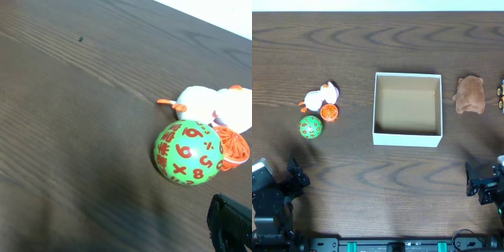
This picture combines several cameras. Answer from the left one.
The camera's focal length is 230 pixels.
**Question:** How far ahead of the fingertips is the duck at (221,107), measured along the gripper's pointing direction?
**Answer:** 180 millimeters

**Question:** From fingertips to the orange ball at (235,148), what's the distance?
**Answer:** 228 millimeters

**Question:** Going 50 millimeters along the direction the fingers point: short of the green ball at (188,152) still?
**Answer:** yep

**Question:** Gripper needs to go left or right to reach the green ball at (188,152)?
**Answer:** right

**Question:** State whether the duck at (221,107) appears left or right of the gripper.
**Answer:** right

